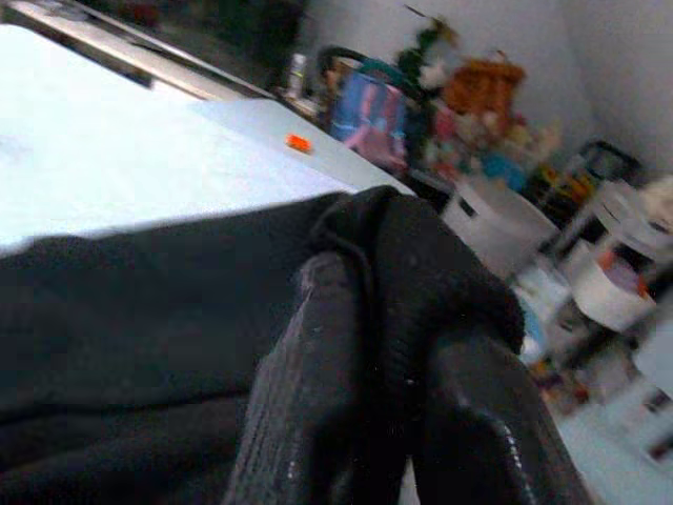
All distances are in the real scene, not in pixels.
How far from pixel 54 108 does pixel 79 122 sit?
3.4 cm

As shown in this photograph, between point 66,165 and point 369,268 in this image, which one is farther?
point 66,165

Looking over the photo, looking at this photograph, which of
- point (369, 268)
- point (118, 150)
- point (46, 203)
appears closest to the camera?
point (369, 268)

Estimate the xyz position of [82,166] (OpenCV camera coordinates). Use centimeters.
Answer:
(-26.6, -8.6, 44.5)

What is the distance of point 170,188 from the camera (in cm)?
47.9

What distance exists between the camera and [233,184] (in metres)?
0.546

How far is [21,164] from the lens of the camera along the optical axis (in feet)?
1.341

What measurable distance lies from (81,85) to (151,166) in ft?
0.662

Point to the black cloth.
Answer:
[420, 253]

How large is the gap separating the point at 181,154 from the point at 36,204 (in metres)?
0.203

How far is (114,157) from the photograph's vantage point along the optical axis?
18.96 inches

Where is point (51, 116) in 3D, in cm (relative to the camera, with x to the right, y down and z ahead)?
(-33.2, -15.4, 49.4)

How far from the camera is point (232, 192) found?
52.9cm

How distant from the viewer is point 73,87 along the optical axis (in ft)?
1.867

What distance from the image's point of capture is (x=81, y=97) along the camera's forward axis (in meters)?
0.558

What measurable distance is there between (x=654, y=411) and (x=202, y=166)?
1412mm

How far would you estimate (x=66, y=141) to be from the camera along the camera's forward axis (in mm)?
468

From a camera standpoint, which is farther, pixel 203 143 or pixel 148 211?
pixel 203 143
